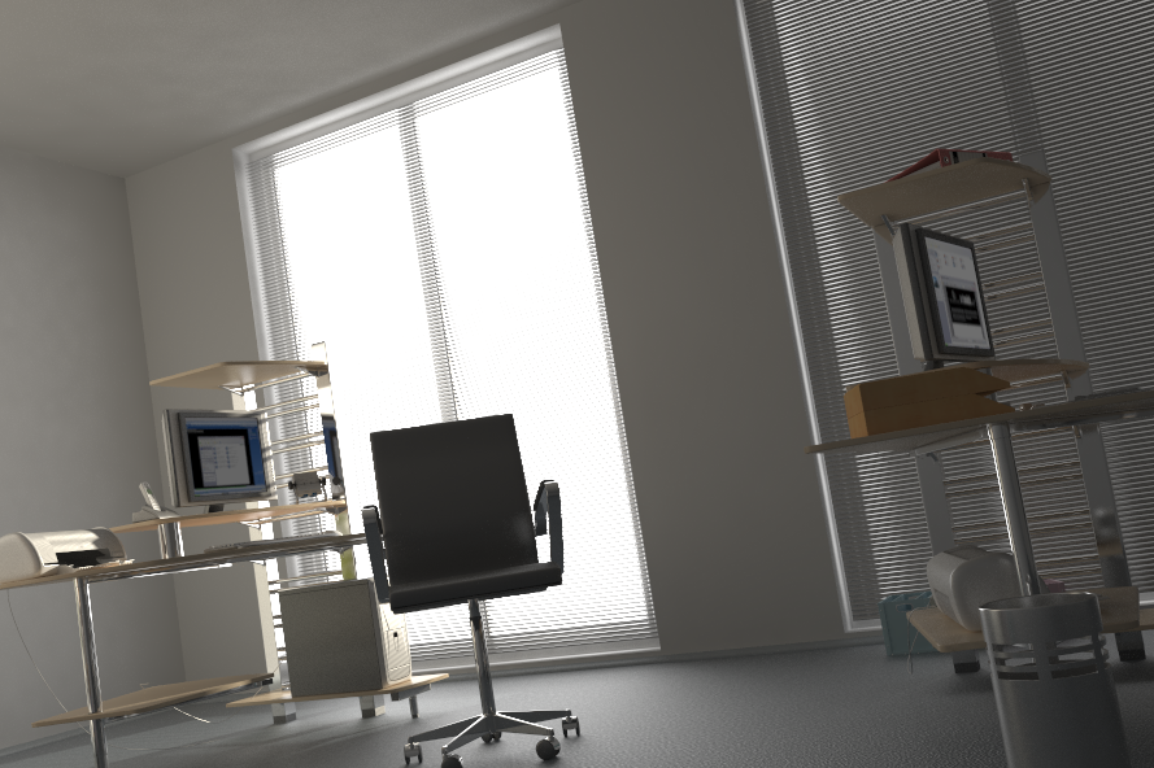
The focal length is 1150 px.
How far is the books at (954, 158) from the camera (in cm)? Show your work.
Edge pixels: (888, 179), (1013, 159)
Actual span: about 38.1 cm
Apparent span = sqrt((1013 - 888)^2 + (179 - 159)^2) = 127 px
Distance from the camera = focal length * actual span / apparent span = 1150 * 38.1 / 127 = 345.0 cm
